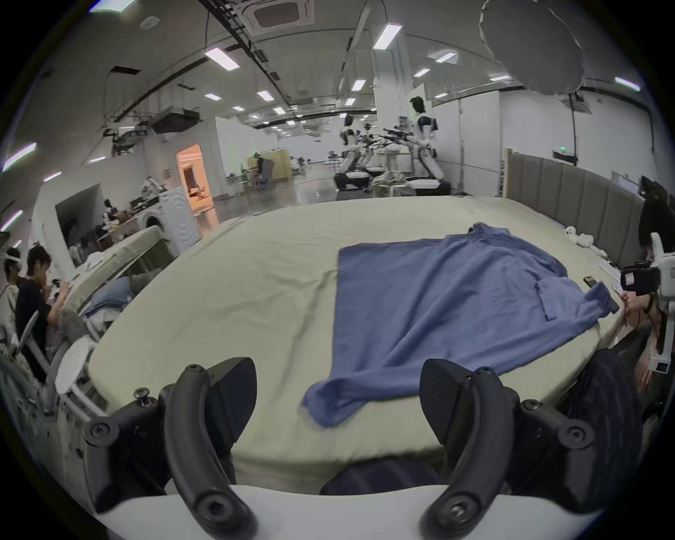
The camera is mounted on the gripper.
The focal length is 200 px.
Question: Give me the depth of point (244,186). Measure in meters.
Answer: Maybe 6.323 m.

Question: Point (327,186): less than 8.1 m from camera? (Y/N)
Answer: Y

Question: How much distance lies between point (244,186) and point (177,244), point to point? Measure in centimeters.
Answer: Roughly 534.9 cm.

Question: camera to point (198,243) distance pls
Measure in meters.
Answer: Point (198,243) sits about 0.831 m away.

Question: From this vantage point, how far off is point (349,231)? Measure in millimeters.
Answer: It's roughly 679 mm from the lens.

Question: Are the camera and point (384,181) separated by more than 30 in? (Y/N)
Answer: Y

